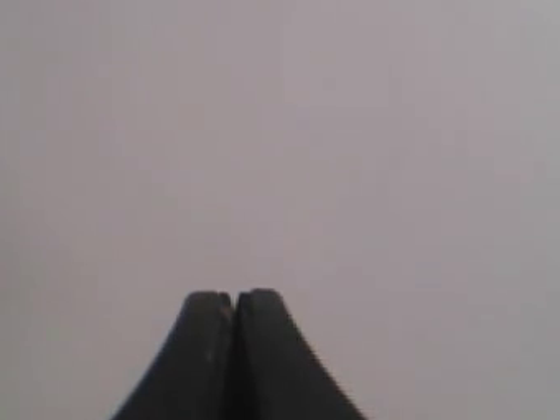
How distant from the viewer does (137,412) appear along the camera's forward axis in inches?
3.34

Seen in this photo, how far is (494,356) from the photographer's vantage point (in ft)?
2.31

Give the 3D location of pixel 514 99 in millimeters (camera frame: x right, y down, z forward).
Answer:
(187, -89, 659)

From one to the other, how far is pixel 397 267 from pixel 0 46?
1.211 ft

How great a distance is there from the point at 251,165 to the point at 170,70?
0.334ft

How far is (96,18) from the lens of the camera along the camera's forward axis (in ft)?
2.07

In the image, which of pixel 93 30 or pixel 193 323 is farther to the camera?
pixel 93 30

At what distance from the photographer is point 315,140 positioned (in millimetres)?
659

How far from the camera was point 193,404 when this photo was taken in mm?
87

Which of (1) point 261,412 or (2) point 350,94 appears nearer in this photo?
(1) point 261,412

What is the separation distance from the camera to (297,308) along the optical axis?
688 mm

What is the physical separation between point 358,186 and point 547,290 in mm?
176

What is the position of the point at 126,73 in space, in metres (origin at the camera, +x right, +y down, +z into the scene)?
(-0.124, -0.110, 0.641)

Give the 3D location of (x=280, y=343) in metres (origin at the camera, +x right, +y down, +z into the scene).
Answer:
(0.000, 0.016, 0.101)

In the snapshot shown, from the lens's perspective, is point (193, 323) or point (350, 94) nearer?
point (193, 323)

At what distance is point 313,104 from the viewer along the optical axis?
653 mm

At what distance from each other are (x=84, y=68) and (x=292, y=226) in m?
0.21

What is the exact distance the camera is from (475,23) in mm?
645

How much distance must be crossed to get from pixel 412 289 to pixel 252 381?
607 millimetres

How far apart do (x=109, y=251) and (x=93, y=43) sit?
0.17 metres

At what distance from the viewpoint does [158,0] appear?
2.066 feet
